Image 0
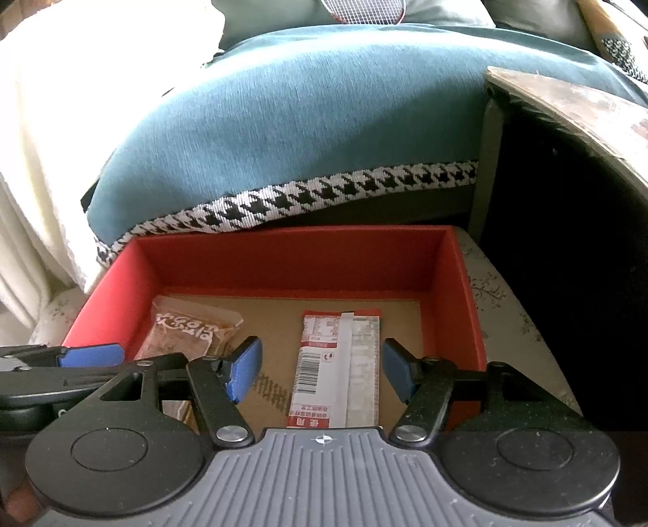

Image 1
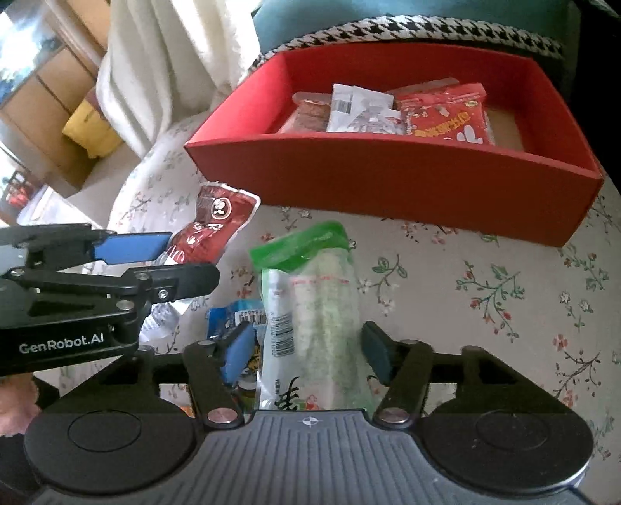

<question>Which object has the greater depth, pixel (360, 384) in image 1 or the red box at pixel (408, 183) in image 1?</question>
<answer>red box at pixel (408, 183) in image 1</answer>
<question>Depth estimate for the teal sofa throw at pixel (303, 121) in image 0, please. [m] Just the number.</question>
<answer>0.197</answer>
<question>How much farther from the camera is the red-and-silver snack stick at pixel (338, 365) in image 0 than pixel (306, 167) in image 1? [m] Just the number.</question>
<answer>0.029</answer>
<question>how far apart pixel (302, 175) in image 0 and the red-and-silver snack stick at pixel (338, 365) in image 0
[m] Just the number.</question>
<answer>0.139</answer>
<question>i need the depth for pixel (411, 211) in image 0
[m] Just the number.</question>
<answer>0.257</answer>
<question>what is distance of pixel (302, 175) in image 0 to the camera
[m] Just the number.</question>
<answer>0.213</answer>
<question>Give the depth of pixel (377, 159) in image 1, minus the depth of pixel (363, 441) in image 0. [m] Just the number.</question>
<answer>0.095</answer>
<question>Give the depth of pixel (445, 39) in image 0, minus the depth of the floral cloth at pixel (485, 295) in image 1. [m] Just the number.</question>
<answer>0.089</answer>
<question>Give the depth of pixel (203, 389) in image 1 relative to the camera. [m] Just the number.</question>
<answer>0.066</answer>
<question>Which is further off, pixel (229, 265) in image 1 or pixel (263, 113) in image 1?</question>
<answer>pixel (263, 113) in image 1</answer>
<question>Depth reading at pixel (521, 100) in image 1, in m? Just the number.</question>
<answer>0.196</answer>
